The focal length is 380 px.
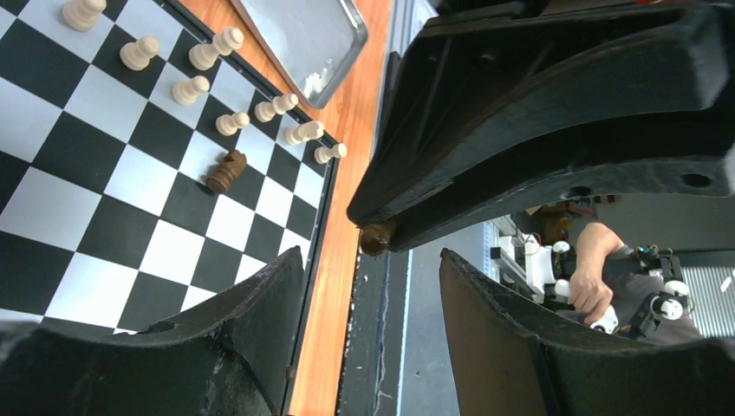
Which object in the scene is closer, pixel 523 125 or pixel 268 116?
pixel 523 125

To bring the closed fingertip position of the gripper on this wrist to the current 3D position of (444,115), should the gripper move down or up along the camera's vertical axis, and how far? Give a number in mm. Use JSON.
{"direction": "up", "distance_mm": 53}

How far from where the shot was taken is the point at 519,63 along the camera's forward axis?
119 mm

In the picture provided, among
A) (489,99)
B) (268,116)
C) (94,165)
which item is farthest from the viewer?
(268,116)

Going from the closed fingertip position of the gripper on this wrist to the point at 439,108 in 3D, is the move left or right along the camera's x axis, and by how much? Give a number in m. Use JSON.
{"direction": "right", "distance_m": 0.025}

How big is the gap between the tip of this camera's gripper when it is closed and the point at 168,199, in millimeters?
177

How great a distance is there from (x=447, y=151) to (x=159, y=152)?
0.215 m

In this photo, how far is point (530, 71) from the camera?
4.16 inches

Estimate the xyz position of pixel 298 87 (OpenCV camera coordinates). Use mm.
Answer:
(-79, -131, 392)

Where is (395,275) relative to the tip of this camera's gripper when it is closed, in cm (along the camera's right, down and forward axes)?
(3.1, 7.1, 37.6)

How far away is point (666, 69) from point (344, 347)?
40.5cm

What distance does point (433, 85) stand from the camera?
5.37 inches

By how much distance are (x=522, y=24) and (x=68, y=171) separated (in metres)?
0.241

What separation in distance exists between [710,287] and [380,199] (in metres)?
3.624

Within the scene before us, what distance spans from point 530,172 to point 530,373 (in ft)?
0.279

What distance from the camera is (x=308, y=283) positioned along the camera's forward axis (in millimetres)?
358

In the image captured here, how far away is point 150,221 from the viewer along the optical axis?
0.244 m

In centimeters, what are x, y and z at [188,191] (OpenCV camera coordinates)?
(-13.3, -1.4, 26.8)

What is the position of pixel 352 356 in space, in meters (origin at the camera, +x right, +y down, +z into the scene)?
(-0.025, 0.167, 0.431)

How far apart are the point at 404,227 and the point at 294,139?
0.745 feet

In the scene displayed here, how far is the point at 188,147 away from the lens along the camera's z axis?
27.2 centimetres

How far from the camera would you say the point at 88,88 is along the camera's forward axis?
0.223 metres

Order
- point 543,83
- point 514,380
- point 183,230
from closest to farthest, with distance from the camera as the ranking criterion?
point 514,380 < point 543,83 < point 183,230

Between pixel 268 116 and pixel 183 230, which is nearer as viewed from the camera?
pixel 183 230

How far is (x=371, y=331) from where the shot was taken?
0.468 m

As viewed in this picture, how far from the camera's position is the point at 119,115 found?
9.26 inches

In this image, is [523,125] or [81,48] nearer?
[523,125]
